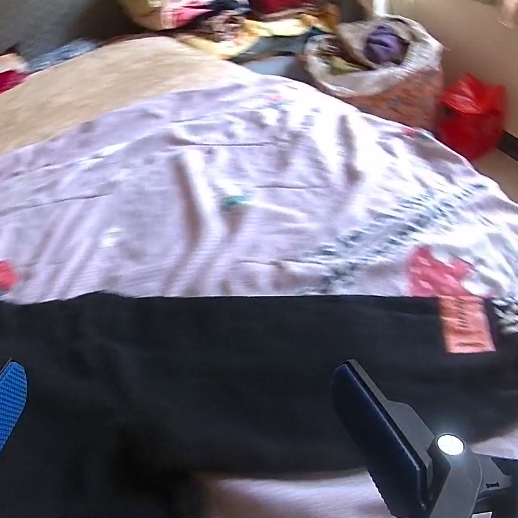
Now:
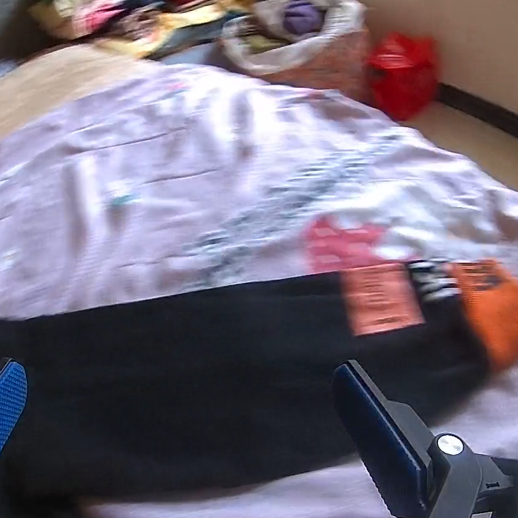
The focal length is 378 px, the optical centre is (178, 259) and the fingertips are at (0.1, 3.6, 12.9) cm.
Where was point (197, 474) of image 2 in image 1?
[316, 456]
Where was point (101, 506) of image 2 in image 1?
[222, 481]
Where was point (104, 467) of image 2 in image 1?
[219, 445]
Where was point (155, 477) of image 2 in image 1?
[272, 456]
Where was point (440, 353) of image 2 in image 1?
[508, 377]
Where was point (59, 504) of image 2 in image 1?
[175, 478]
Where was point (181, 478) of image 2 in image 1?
[303, 458]
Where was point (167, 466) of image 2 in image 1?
[289, 447]
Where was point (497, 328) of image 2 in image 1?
out of view
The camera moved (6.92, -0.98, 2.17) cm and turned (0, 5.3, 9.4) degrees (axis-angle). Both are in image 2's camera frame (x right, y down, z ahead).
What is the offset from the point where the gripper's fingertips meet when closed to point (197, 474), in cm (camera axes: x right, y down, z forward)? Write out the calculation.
Same point in image 1: (316, 456)
Lens distortion: too large to triangulate
Estimated depth ~ 16.7 cm
Right of the camera ~ 0.9 cm
Down from the camera ~ 10.8 cm
From the fingertips = (right, down, depth) - fingertips = (0.9, 10.8, 16.7) - (0.1, 3.6, 12.9) = (0.8, 7.2, 3.8) cm
Between the fingers? no
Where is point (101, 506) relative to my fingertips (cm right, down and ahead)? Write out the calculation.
Same point in image 1: (222, 481)
Lens distortion: too large to triangulate
Estimated depth ~ 16.2 cm
Right of the camera ~ -4.0 cm
Down from the camera ~ 12.8 cm
From the fingertips = (right, down, depth) - fingertips = (-4.0, 12.8, 16.2) - (0.1, 3.6, 12.9) = (-4.1, 9.2, 3.3) cm
Between the fingers? no
